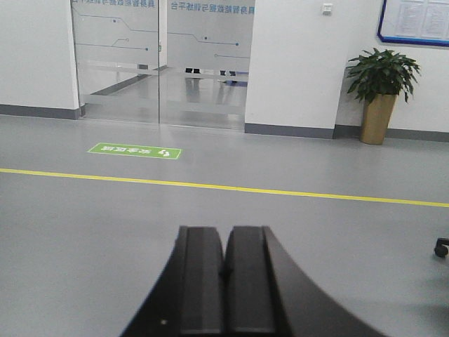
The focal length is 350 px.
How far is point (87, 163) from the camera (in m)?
2.562
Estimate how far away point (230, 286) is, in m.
0.083
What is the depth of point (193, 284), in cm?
9.8
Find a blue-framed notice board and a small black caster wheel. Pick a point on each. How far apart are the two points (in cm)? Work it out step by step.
Blue-framed notice board: pixel (414, 21), depth ≈ 336.0 cm
Small black caster wheel: pixel (440, 249), depth ≈ 171.5 cm
Offset across the image ≈ 193.1 cm
Depth offset = 336.0 − 171.5 = 164.5 cm
Total distance = √(offset across the image² + depth offset²) = √(193.1² + 164.5²) = 253.7 cm
